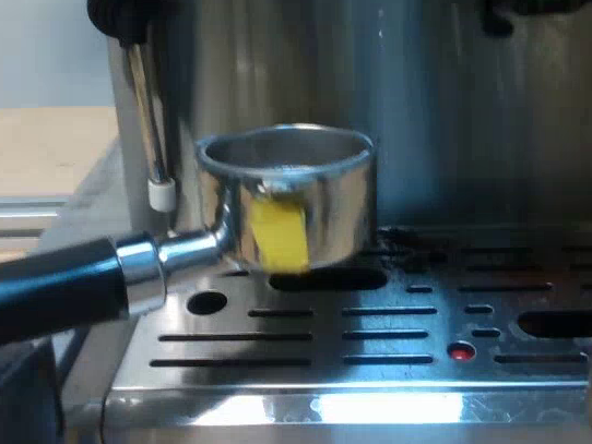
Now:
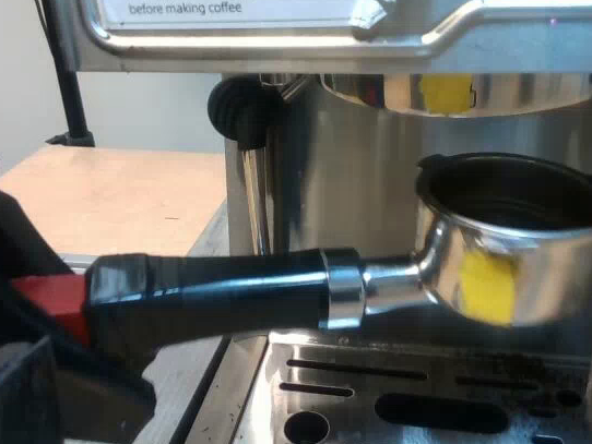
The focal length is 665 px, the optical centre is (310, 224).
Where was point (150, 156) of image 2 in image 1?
[37, 113]
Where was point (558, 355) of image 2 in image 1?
[428, 227]
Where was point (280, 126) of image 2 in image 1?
[160, 24]
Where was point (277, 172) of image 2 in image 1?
[162, 71]
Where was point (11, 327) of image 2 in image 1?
out of view
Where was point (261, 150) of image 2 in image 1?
[144, 45]
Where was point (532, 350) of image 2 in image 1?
[406, 225]
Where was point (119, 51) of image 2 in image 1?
out of view
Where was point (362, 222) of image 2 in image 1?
[246, 115]
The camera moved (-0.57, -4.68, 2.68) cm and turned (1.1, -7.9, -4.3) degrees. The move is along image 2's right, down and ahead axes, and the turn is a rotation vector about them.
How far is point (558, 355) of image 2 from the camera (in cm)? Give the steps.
Match in image 1: (428, 227)
Lens distortion: small
With the camera's turn undone = (428, 227) rotated by (-1.1, 7.9, 4.3) degrees = (524, 253)
Shift in y = 253 - 355 = -102 px
Pixels from centre = 253 - 224 = 29 px
Depth = (focal length * move down - pixels from centre * move ahead) / shift = (665 * (-4.68) - 29 * 2.68) / (-102) = (-3112.2 - 77.72) / (-102) = -3189.92 / (-102) = 31.3 cm
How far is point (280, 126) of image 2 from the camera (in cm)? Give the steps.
Match in image 1: (160, 24)
Lens distortion: small
With the camera's turn undone = (160, 24) rotated by (-1.1, 7.9, 4.3) degrees = (269, 35)
Shift in y = 35 - 126 = -91 px
Pixels from centre = 35 - 224 = -189 px
Depth = (focal length * move down - pixels from centre * move ahead) / shift = (665 * (-4.68) - (-189) * 2.68) / (-91) = (-3112.2 - (-506.52)) / (-91) = -2605.68 / (-91) = 28.6 cm
